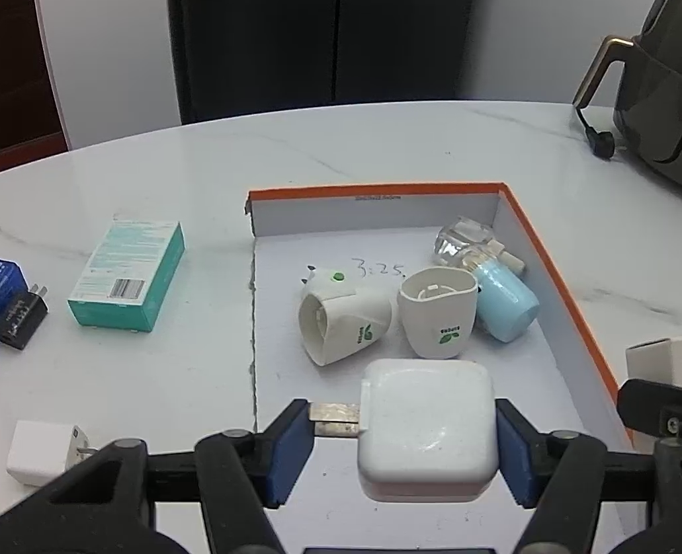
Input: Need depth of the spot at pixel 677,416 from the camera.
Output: 11.9 cm
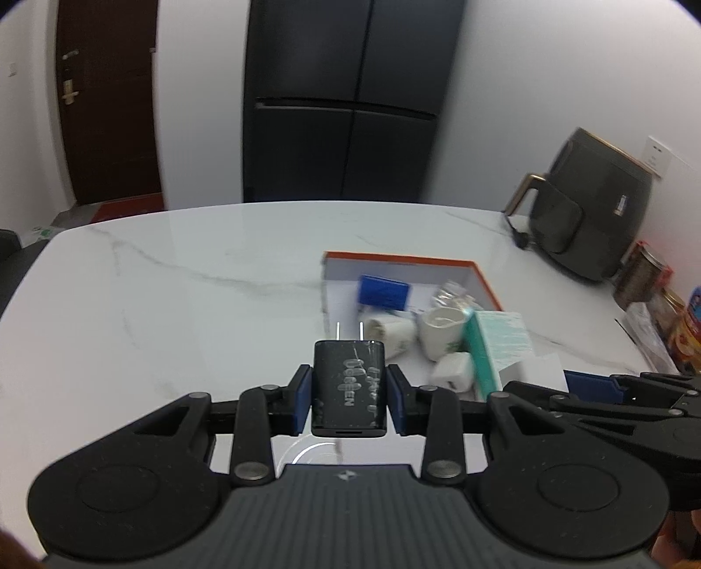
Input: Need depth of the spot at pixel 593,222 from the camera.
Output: 50.8 cm
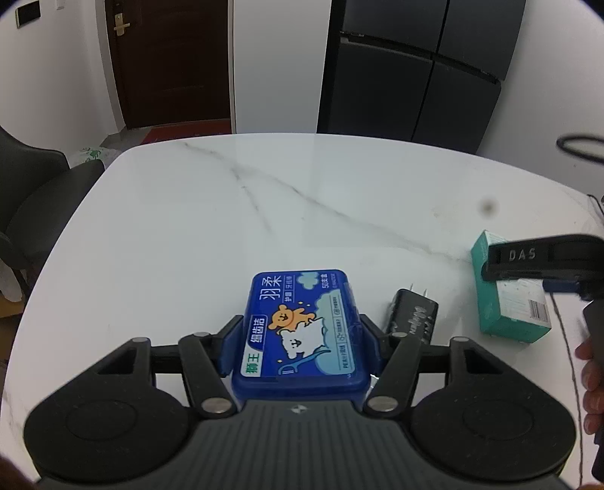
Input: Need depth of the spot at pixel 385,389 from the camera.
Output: 6.7 cm
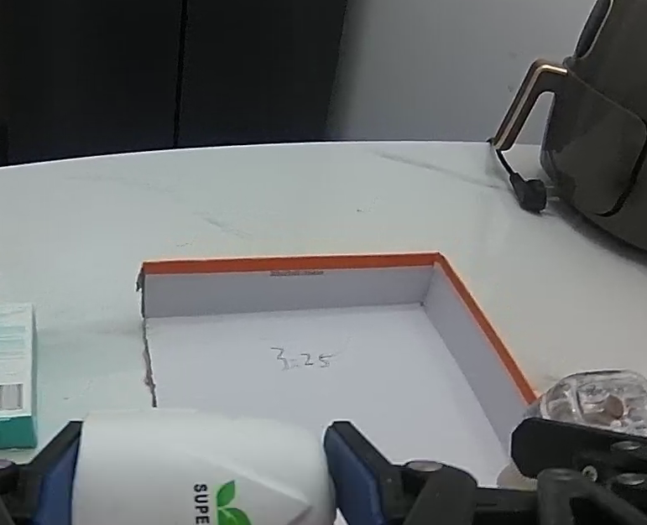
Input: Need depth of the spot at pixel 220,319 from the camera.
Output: 44.7 cm
